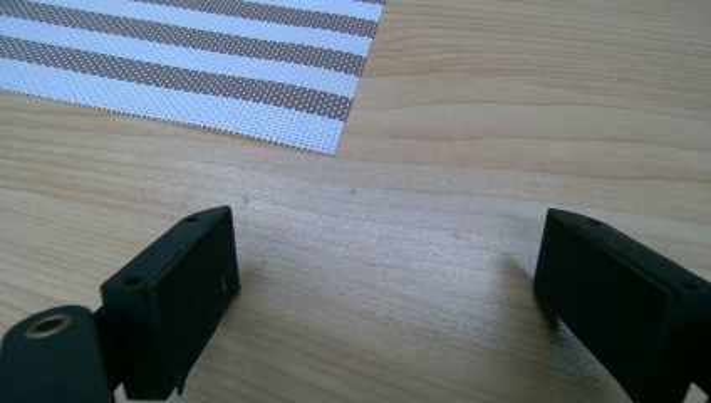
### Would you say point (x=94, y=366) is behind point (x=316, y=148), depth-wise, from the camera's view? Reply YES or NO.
NO

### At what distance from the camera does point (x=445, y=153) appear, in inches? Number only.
4.8

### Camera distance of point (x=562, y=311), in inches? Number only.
3.2

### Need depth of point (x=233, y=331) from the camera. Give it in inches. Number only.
3.8

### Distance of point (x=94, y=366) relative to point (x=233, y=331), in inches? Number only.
2.0

